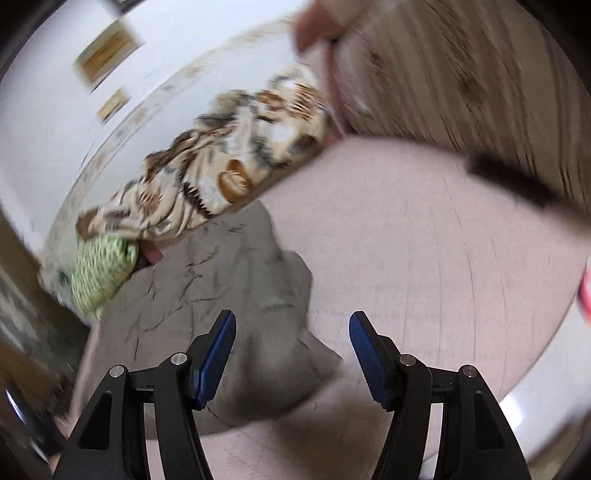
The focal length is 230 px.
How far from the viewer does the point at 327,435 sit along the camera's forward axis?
0.15 meters

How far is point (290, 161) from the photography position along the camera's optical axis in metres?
0.62

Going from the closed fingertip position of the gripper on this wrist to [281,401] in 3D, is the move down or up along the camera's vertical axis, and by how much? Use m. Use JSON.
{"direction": "down", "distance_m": 0.081}

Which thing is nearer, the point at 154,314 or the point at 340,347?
the point at 340,347

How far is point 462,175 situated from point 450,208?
0.09 metres

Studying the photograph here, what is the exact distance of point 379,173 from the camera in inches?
15.88

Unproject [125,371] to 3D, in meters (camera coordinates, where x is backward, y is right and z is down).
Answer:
(-0.059, -0.062, 0.044)

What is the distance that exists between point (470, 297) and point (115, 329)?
18.73 inches

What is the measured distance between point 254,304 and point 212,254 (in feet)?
0.47

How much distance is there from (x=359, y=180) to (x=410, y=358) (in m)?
0.41

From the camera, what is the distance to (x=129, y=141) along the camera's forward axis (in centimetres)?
72.3

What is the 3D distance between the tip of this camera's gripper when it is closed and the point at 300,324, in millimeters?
49

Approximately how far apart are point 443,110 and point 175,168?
761 mm

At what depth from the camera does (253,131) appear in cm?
60.4

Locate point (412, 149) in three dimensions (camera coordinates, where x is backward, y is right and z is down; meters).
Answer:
(-0.406, 0.264, -0.228)

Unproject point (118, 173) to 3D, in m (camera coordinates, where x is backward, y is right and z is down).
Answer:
(-0.773, -0.803, -0.373)

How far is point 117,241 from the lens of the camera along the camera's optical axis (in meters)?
0.61

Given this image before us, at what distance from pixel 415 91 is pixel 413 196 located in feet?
0.77

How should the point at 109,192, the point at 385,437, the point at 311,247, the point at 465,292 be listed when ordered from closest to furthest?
the point at 385,437, the point at 465,292, the point at 311,247, the point at 109,192

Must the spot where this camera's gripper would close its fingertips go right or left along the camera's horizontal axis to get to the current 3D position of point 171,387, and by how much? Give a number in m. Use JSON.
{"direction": "left", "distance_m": 0.040}

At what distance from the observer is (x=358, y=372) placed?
18.3 centimetres

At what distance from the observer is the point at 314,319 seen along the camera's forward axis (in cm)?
25.3

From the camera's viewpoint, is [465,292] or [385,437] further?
[465,292]

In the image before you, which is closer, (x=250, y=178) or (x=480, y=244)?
(x=480, y=244)

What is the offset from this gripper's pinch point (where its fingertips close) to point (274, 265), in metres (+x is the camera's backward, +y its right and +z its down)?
(-0.099, -0.018, -0.025)

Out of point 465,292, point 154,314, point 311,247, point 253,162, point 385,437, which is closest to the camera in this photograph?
point 385,437

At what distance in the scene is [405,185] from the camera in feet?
1.10
